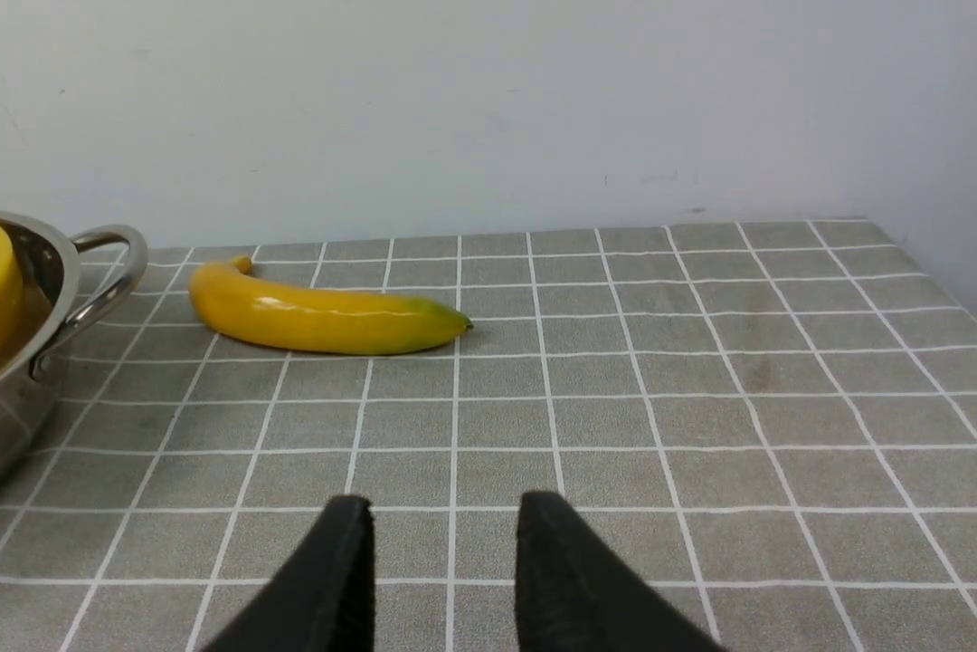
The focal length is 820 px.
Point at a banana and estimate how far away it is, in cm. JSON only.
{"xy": [322, 318], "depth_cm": 45.3}
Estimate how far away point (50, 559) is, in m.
0.338
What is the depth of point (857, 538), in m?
0.325
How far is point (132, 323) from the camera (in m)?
0.515
